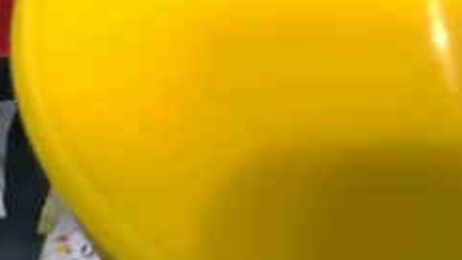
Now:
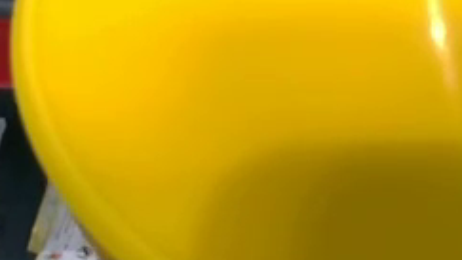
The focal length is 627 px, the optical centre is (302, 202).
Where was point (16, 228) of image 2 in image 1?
[25, 211]
